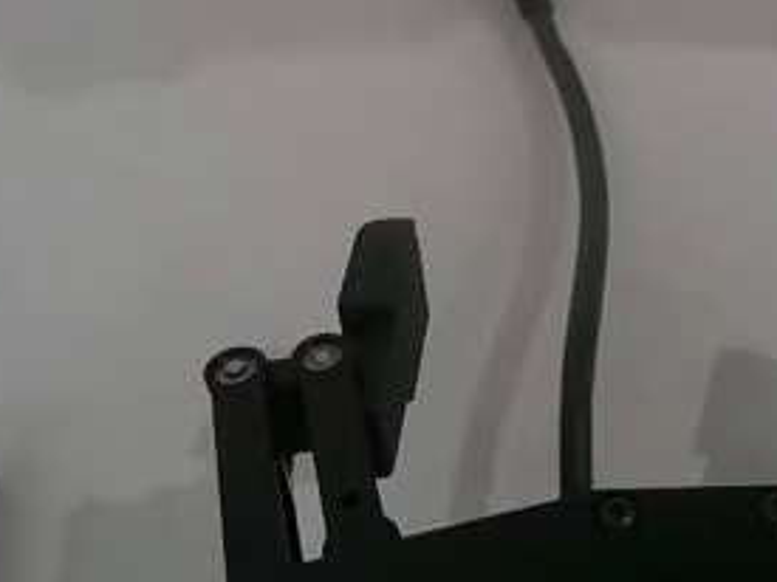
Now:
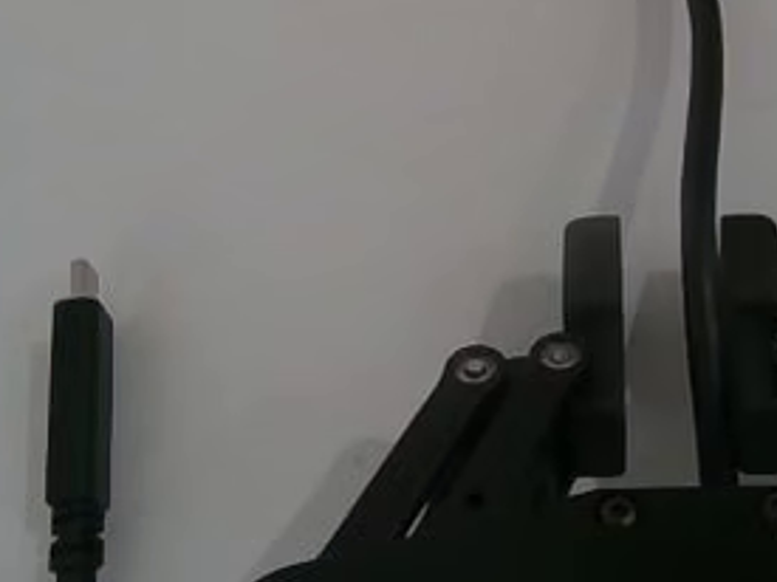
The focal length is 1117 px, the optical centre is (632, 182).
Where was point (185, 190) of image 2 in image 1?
[68, 350]
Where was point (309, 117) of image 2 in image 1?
[197, 280]
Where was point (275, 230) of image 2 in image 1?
[154, 392]
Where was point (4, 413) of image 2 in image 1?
out of view
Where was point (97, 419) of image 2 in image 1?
out of view
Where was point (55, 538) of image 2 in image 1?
out of view
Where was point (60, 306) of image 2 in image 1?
out of view
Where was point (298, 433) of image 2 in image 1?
out of view
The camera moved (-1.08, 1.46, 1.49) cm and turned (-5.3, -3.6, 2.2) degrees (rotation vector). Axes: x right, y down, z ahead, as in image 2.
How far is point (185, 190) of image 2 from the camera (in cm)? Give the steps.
Same point in image 1: (68, 350)
Lens distortion: small
With the camera's turn undone = (68, 350) rotated by (5.3, 3.6, -2.2) degrees = (163, 262)
Parallax in y = 262 − 190 = 72 px
Pixels from centre = 262 − 182 = 80 px
Depth = (focal length × move down − pixels from centre × move ahead) / parallax = (1117 × 1.46 − 80 × 1.49) / 72 = (1630.82 − 119.2) / 72 = 1511.62 / 72 = 21.0 cm
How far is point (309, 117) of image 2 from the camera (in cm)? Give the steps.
Same point in image 1: (197, 280)
Lens distortion: small
With the camera's turn undone = (197, 280) rotated by (5.3, 3.6, -2.2) degrees = (280, 190)
Parallax in y = 190 − 117 = 73 px
Pixels from centre = 190 − 182 = 8 px
Depth = (focal length × move down − pixels from centre × move ahead) / parallax = (1117 × 1.46 − 8 × 1.49) / 73 = (1630.82 − 11.92) / 73 = 1618.9 / 73 = 22.2 cm
